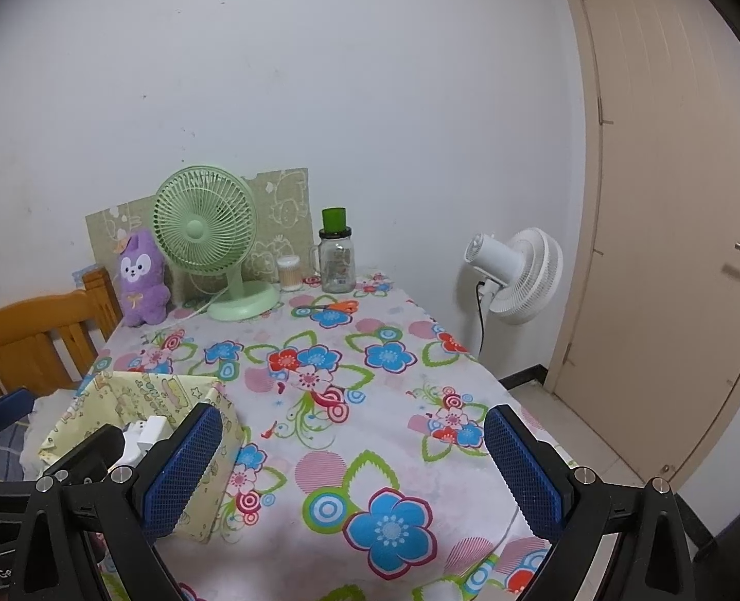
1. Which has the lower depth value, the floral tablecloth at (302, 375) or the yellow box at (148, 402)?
the yellow box
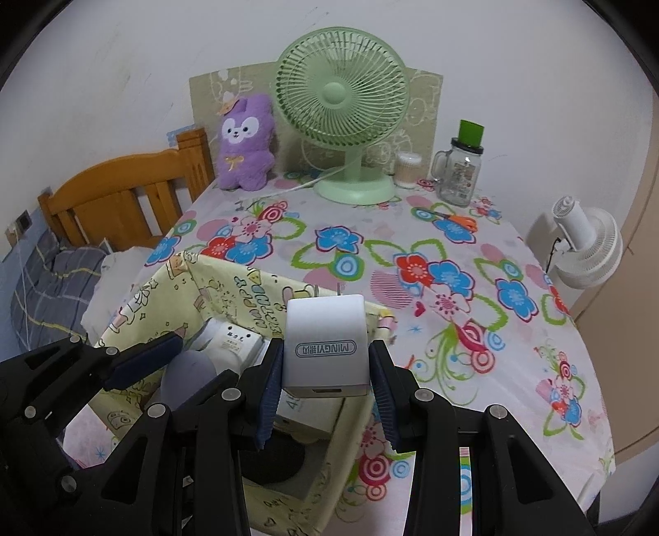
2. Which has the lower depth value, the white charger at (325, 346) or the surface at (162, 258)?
the white charger at (325, 346)
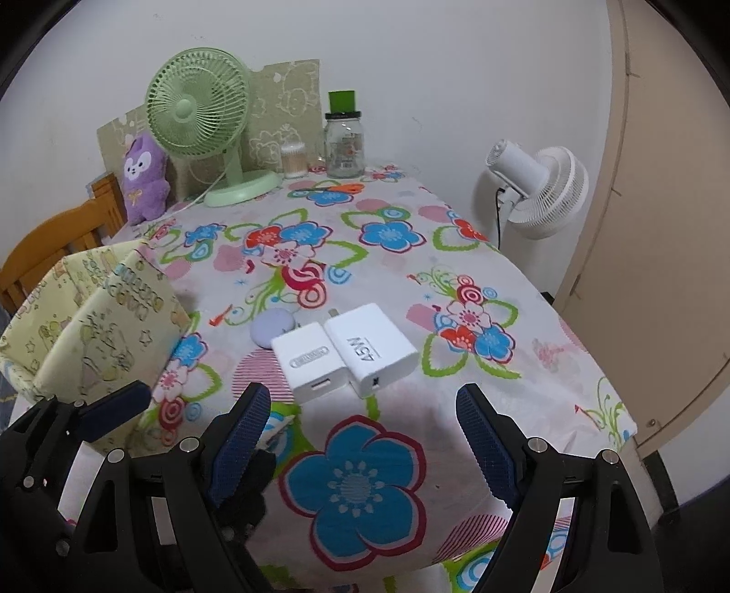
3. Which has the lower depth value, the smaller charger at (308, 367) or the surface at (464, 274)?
the smaller charger at (308, 367)
